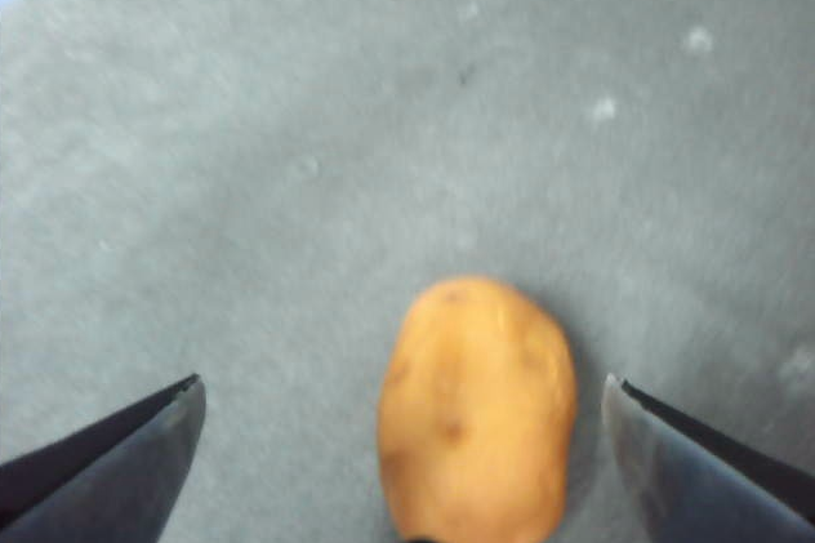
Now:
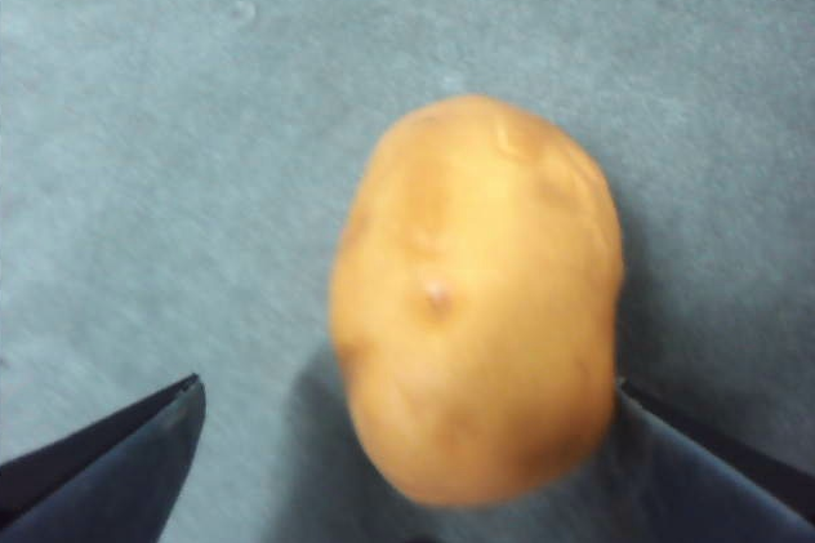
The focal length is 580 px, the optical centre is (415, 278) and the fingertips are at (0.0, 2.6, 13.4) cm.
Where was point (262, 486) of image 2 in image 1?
out of view
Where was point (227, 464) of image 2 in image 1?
[278, 524]
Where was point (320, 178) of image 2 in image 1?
[362, 306]
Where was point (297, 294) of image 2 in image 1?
[340, 396]
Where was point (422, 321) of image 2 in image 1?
[443, 441]
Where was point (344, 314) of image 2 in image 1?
[390, 430]
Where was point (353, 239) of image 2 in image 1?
[398, 379]
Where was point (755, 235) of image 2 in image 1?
[675, 384]
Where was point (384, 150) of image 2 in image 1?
[421, 316]
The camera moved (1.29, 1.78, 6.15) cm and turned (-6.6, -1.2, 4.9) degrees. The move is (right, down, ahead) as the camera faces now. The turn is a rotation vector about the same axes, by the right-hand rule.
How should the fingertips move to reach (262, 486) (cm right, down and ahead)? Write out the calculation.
In image 1: out of view, so can't triangulate
Depth by eye ~ 14.9 cm
Right of the camera = (x - centre x) * depth / focal length = (262 - 415) * 14.9 / 580 = -3.9 cm
Down from the camera = (y - centre y) * depth / focal length = (486 - 278) * 14.9 / 580 = 5.3 cm
Offset = (right, down, depth) - fingertips = (-3.9, 5.3, 14.9) - (0.0, 2.6, 13.4) = (-3.9, 2.7, 1.5) cm
Between the fingers? no
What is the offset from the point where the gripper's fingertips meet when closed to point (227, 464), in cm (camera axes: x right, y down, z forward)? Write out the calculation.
In image 1: (278, 524)
Lens distortion: small
Corrected for the turn = (278, 524) rotated by (6.6, 1.2, -4.9) degrees = (314, 457)
Parallax in x = 314 - 227 = 87 px
Pixels from centre = 314 - 415 = -101 px
Depth = (focal length * move right - pixels from centre * move ahead) / parallax = (580 * 1.29 - (-101) * 6.15) / 87 = (748.2 - (-621.15)) / 87 = 1369.35 / 87 = 15.7 cm
Right of the camera = (x - centre x) * depth / focal length = (227 - 415) * 15.7 / 580 = -5.1 cm
Down from the camera = (y - centre y) * depth / focal length = (464 - 278) * 15.7 / 580 = 5.0 cm
Offset = (right, down, depth) - fingertips = (-5.1, 5.0, 15.7) - (0.0, 2.6, 13.4) = (-5.1, 2.4, 2.3) cm
Between the fingers? no
